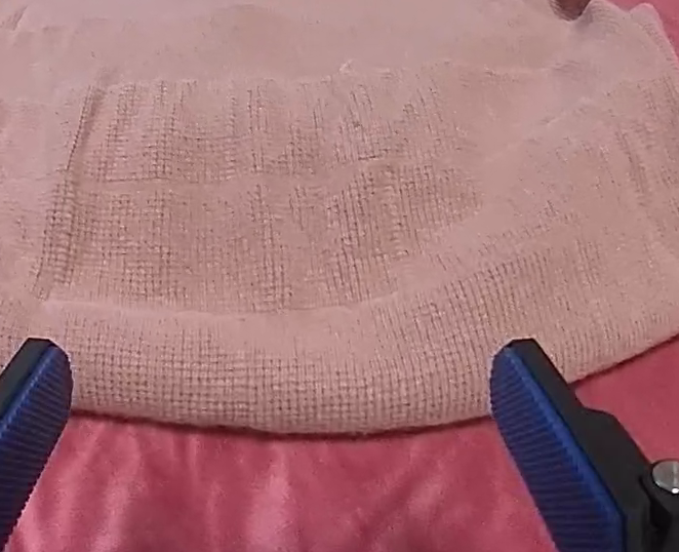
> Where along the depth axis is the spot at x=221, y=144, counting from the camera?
Close to 10.6 inches.
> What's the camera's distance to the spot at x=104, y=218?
Its depth is about 10.1 inches.
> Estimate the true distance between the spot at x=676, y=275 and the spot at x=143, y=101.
10.5 inches
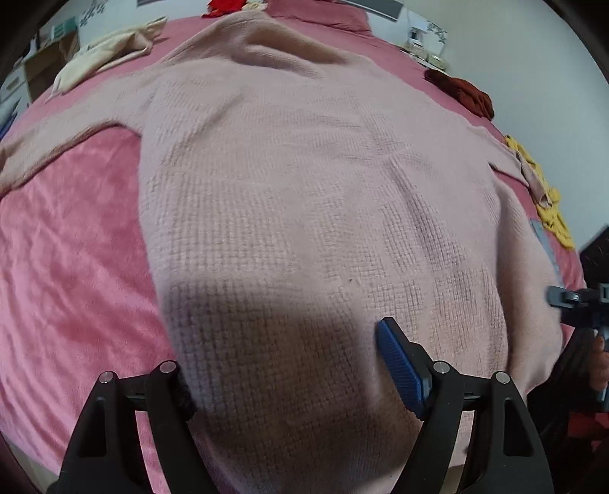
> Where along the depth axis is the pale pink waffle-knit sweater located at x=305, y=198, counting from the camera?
Close to 5.0 inches.
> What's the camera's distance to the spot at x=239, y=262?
Its depth is about 3.5 inches.
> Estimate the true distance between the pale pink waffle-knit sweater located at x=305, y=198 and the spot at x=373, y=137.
4.1 inches
